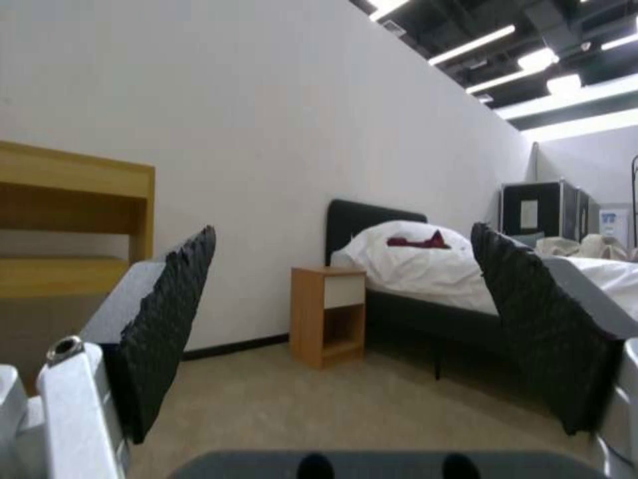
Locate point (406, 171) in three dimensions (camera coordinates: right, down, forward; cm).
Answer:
(85.3, -50.9, 320.4)

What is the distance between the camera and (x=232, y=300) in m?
2.094

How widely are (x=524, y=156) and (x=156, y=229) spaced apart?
5.394 m

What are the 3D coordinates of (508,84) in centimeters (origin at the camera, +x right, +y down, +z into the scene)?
(397.2, -245.0, 679.6)

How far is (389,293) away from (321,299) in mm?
478

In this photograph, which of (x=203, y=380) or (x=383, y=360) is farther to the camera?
(x=383, y=360)

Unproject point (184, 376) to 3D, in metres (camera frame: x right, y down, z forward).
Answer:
(-0.706, 0.535, 1.683)

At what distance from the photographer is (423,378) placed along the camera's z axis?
186.6 cm

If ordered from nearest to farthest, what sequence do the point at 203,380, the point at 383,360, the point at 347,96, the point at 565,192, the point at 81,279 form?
the point at 81,279 → the point at 203,380 → the point at 383,360 → the point at 347,96 → the point at 565,192

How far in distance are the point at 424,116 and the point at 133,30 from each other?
8.762ft

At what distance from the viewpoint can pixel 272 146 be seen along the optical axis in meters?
2.262

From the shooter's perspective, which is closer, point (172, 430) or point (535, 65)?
point (172, 430)

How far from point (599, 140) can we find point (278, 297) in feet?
16.968

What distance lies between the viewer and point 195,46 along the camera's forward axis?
6.305ft

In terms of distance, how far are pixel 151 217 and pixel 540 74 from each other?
296.76 inches

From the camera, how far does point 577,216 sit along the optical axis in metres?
4.391

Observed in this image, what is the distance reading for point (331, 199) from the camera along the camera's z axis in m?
2.618

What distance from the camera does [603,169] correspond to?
4665mm

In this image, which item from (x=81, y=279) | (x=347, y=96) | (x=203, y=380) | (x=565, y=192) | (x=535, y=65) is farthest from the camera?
(x=535, y=65)

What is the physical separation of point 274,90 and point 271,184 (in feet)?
1.622

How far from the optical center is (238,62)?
6.869ft

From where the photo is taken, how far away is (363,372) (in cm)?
191.9
